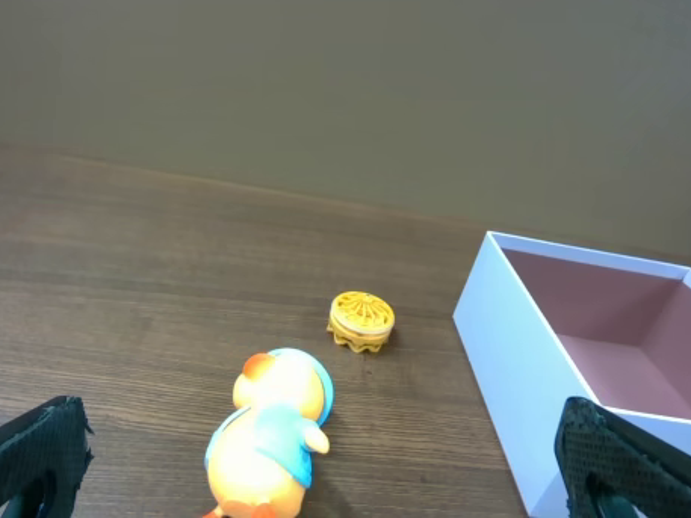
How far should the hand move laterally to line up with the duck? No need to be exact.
3 centimetres to the left
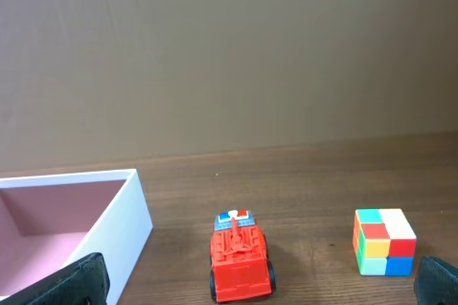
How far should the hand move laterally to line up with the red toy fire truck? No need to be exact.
2 centimetres to the left
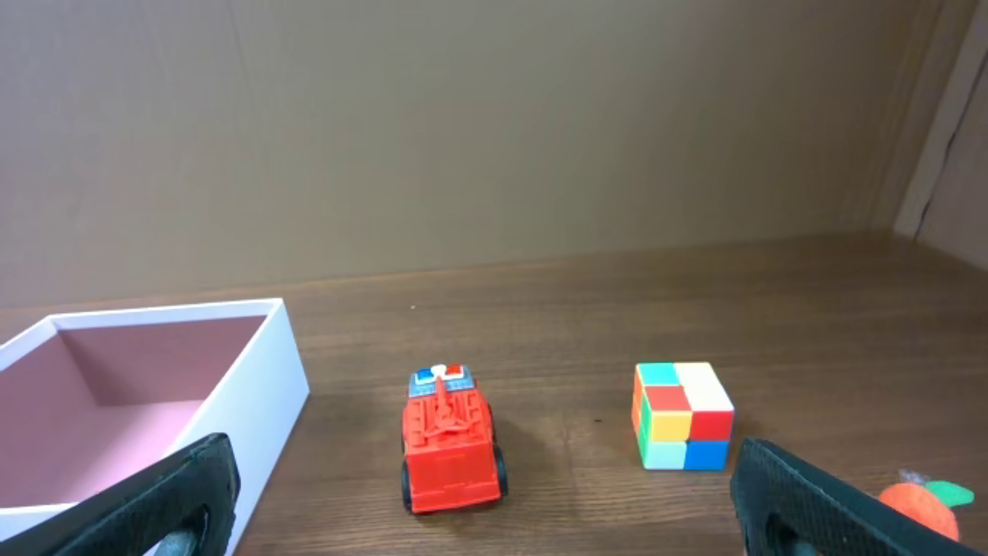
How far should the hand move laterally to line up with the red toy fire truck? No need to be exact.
2 centimetres to the left
